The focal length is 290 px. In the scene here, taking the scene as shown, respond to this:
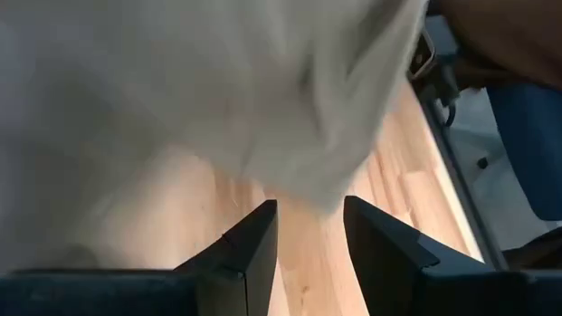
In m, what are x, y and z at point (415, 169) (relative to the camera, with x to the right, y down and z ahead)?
(0.138, 0.012, 0.297)

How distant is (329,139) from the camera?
301mm

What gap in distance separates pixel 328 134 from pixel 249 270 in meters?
0.250

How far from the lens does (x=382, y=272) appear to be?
0.244 ft

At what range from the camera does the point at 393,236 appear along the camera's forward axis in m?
0.072

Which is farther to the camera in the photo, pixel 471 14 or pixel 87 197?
pixel 471 14

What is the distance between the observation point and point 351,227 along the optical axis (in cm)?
9.6

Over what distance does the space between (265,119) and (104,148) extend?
16.2 cm

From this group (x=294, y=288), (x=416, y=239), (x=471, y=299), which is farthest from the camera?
(x=294, y=288)

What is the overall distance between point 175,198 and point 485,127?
3.367 feet

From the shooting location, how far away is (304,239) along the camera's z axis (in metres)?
0.271

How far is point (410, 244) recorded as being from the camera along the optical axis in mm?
69

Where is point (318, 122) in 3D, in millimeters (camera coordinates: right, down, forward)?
(38, -36, 304)

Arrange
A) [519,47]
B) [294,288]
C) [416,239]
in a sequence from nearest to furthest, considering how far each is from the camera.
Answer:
[416,239]
[294,288]
[519,47]

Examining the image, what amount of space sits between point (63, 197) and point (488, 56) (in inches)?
28.39

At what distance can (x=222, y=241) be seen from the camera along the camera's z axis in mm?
70

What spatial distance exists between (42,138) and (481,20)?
0.718 metres

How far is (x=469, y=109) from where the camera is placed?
0.972 metres

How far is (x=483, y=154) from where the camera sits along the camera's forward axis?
950 millimetres

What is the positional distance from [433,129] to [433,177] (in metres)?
0.054

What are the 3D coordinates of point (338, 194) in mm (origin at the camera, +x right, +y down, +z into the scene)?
(57, 35, 286)

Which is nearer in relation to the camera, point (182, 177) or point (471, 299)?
point (471, 299)
